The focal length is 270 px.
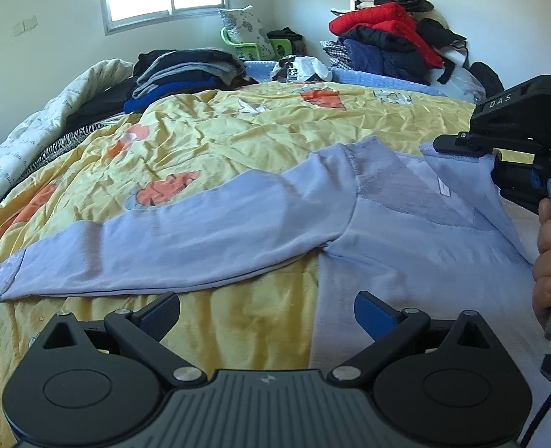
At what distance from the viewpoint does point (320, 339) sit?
15.0 cm

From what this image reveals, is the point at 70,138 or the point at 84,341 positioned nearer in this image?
the point at 84,341

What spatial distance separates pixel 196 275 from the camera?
0.191m

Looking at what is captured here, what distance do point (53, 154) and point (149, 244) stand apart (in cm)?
62.0

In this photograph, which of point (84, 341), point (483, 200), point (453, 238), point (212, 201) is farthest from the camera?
point (212, 201)

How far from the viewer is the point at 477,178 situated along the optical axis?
0.159 m

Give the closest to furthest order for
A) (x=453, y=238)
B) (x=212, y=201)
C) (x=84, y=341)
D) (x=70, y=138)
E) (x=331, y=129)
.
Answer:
1. (x=84, y=341)
2. (x=453, y=238)
3. (x=212, y=201)
4. (x=331, y=129)
5. (x=70, y=138)

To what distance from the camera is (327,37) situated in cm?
195.8

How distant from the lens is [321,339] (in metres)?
0.150

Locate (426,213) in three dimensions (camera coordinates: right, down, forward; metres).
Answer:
(0.145, -0.010, 0.231)

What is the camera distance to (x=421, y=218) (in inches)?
8.88

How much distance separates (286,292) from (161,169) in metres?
0.238

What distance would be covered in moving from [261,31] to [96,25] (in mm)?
1266

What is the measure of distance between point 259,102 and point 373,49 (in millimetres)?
1116

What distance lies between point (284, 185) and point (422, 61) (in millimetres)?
1478

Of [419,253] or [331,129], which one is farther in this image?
[331,129]

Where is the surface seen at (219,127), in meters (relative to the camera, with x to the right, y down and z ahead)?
(-0.085, -0.148, 0.391)

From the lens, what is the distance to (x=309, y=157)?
11.70 inches

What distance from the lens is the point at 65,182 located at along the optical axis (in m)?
0.341

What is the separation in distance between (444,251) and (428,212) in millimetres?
51

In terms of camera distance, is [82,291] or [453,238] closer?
[82,291]

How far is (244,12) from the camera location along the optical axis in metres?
1.613

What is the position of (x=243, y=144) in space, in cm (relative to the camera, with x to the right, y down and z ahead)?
(-4.1, -10.4, 34.4)
